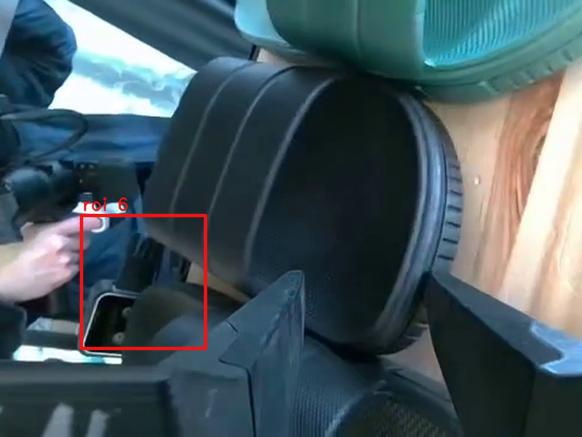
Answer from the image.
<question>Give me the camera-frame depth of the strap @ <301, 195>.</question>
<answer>About 0.138 m.</answer>
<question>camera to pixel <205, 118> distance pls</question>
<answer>About 0.181 m.</answer>
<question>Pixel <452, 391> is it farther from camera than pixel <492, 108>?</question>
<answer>No.</answer>
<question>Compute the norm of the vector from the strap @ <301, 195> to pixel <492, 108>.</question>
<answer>About 0.070 m.</answer>
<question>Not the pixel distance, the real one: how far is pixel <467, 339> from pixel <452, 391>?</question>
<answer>About 0.016 m.</answer>
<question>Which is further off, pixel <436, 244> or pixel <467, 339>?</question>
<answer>Pixel <436, 244>.</answer>
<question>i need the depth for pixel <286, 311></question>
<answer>About 0.080 m.</answer>
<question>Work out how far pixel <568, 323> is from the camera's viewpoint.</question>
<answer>About 0.092 m.</answer>
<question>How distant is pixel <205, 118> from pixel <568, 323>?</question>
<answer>About 0.157 m.</answer>
